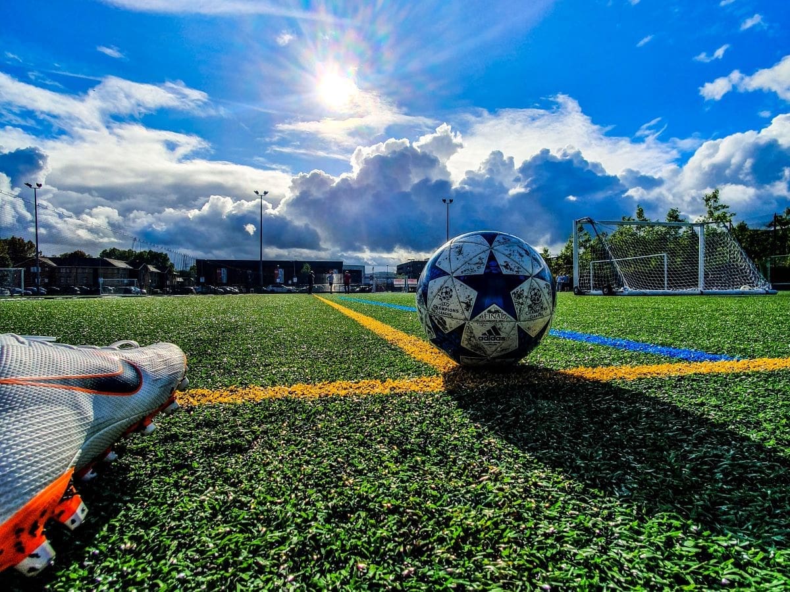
point [449, 315] to the soccer ball near [486, 298] dist - 6.3 cm.
measured distance point [472, 314] to point [526, 297] - 9.0 cm.
the soccer ball near [486, 298] depth value - 77.7 cm.
